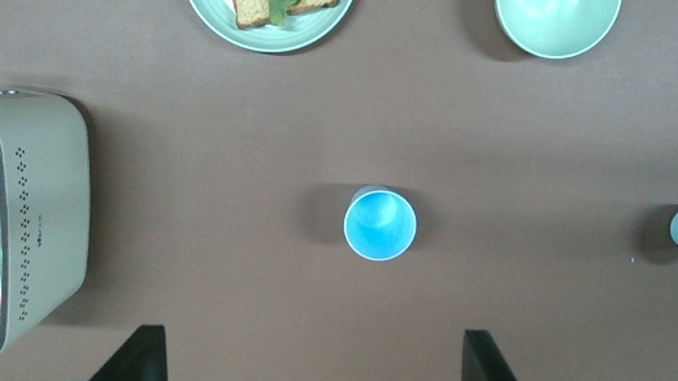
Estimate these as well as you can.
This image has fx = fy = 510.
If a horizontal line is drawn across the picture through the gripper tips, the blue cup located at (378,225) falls above it.
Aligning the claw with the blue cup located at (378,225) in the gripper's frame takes 0.05 meters to the right and 0.05 meters down.
